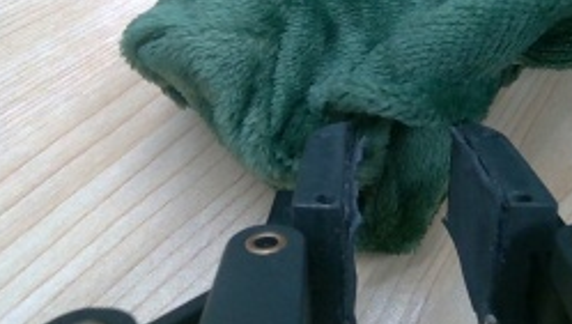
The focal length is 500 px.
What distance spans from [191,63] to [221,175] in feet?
0.183

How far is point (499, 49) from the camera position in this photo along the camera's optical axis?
93 mm

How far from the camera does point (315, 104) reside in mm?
100

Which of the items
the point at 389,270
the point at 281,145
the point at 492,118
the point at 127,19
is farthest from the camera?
the point at 127,19

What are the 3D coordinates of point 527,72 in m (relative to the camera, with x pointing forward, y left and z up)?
(0.171, -0.088, 0.033)

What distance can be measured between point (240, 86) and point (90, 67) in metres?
0.108

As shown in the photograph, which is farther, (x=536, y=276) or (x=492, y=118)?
(x=492, y=118)

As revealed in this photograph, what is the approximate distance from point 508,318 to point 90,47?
0.577 ft

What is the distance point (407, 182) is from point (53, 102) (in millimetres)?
132

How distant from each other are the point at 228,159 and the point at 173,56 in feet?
0.177

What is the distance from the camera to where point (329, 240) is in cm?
7.3

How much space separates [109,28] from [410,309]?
0.496 feet

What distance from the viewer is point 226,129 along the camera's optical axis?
0.106 m

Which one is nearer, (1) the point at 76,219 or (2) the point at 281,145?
(2) the point at 281,145

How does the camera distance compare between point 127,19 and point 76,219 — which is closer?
point 76,219

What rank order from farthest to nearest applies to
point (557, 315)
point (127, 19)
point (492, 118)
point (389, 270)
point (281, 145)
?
point (127, 19) > point (492, 118) > point (389, 270) > point (281, 145) > point (557, 315)

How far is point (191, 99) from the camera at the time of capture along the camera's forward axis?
0.437 ft

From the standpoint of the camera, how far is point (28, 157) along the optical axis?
174 mm

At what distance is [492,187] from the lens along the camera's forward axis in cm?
7.3

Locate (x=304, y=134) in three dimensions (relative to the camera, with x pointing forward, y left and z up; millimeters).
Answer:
(106, -4, 6)

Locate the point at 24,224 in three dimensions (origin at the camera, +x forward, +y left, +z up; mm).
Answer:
(163, 78, -18)

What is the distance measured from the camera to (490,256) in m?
0.071

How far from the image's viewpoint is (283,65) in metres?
0.106
